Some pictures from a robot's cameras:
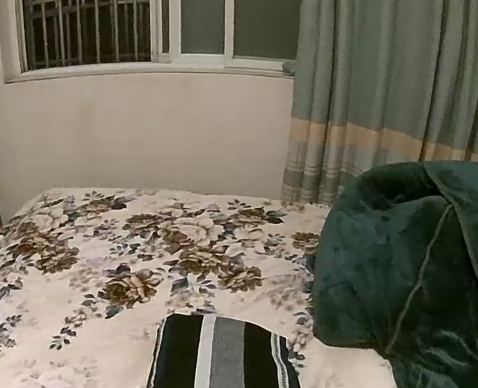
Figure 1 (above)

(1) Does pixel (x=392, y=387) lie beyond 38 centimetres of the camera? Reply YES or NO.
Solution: YES
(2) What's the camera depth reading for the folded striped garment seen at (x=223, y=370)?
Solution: 70.2 centimetres
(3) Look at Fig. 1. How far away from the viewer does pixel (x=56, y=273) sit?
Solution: 101.1 centimetres
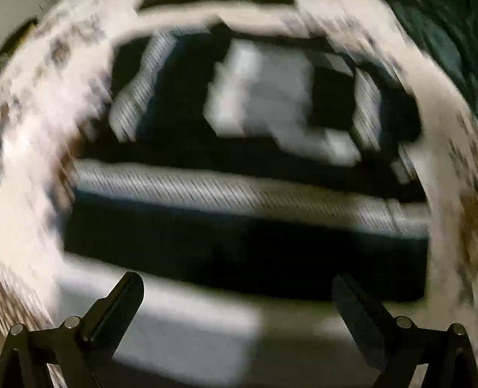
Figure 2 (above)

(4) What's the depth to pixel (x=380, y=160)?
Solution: 23.2 centimetres
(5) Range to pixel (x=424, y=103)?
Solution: 26.1 centimetres
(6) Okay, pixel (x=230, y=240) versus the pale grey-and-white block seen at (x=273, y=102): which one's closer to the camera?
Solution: pixel (x=230, y=240)
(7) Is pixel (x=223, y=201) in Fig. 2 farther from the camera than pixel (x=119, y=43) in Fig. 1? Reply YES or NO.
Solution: NO
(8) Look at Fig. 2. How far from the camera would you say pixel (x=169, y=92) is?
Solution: 25.8 centimetres
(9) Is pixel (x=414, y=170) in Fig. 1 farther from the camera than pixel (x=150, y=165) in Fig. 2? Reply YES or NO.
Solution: YES
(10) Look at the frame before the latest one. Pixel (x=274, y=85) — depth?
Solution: 178.9 centimetres
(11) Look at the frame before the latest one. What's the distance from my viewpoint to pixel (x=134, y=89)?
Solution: 178.2 centimetres
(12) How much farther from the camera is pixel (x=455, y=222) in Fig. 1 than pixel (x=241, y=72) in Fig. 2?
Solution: 62.5 centimetres
